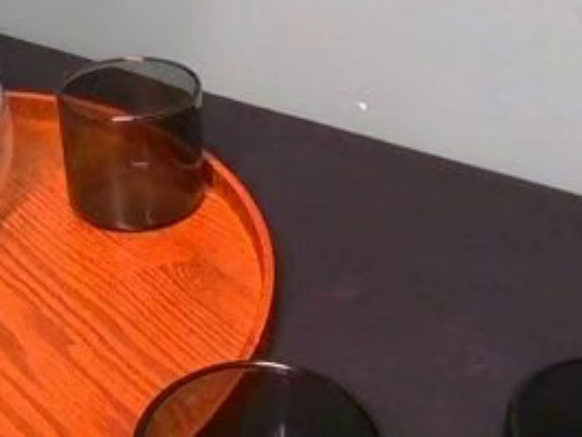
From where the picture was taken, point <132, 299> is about 356mm away.
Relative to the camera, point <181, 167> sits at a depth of 393mm.
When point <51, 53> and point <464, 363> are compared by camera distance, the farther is point <51, 53>.
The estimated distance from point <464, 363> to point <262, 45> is 259mm.
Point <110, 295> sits 357mm from the camera.
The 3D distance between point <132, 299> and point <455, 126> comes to 214mm.
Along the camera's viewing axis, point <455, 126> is 480mm out.
